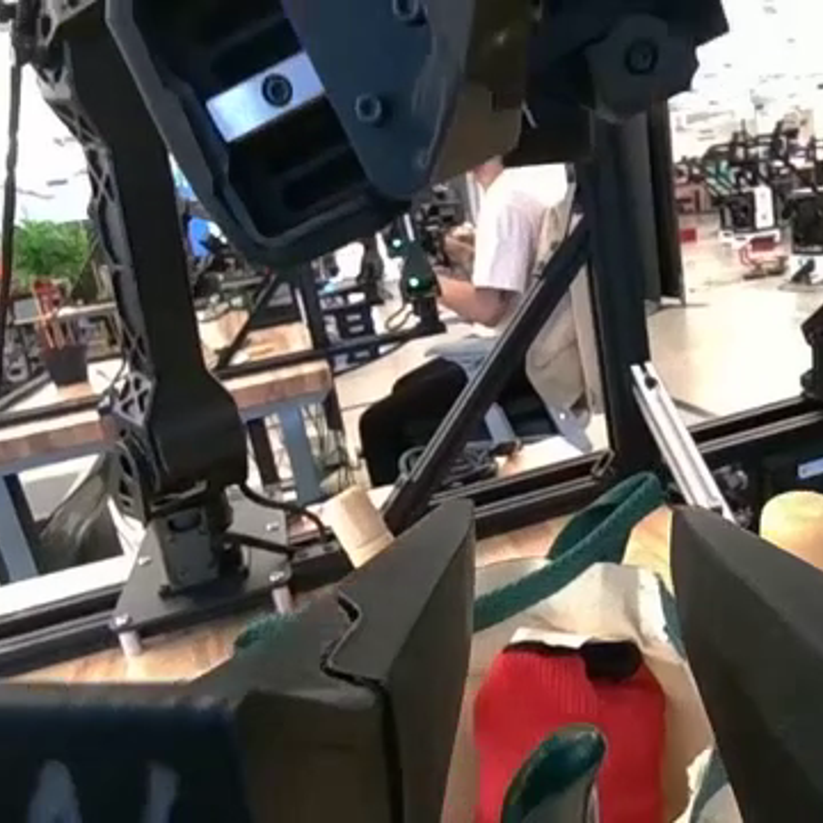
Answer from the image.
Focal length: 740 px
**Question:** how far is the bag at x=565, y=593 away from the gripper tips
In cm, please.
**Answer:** 12.8

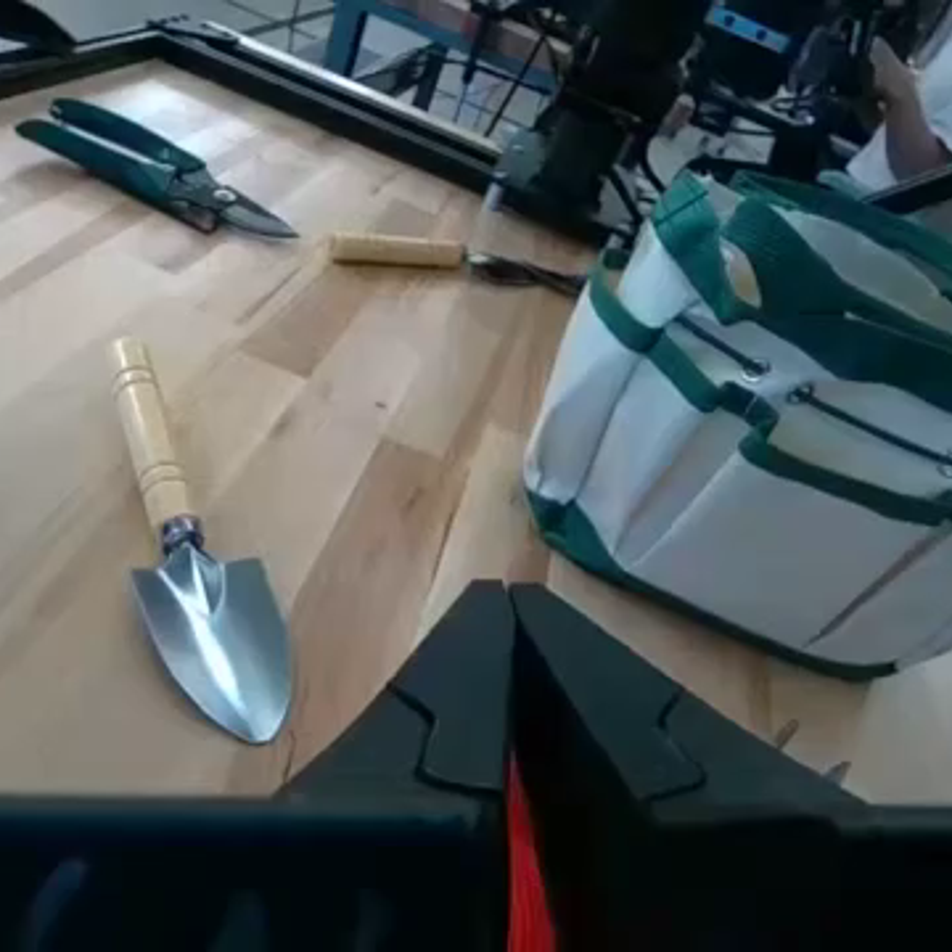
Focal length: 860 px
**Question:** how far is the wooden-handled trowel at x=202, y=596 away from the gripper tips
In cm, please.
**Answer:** 18.3

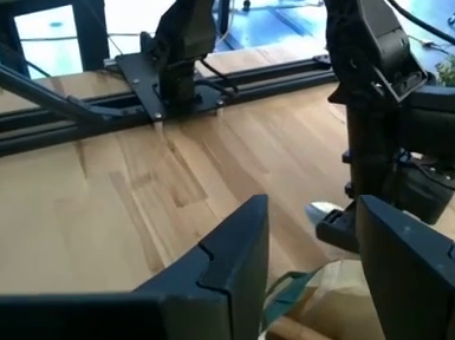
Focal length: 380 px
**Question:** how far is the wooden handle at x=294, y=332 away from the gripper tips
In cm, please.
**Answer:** 25.2

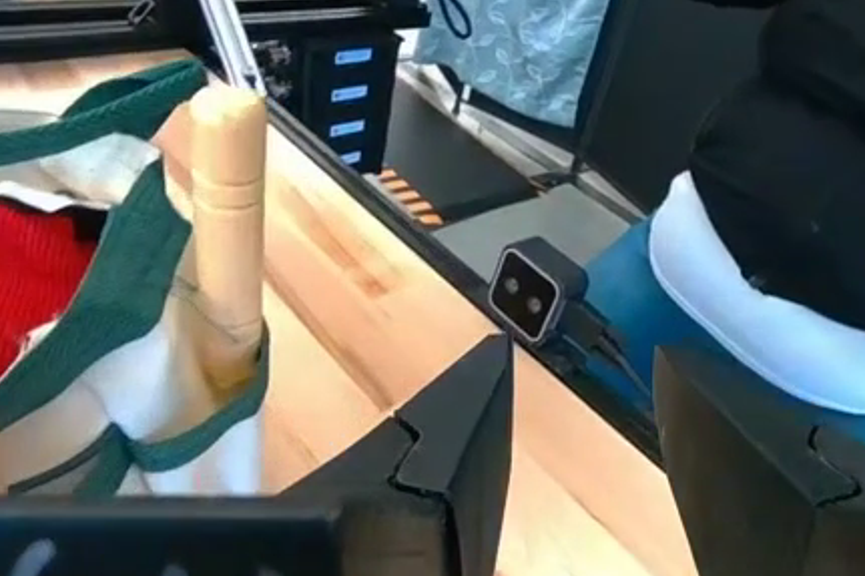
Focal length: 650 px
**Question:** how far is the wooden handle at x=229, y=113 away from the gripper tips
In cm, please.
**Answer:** 10.7

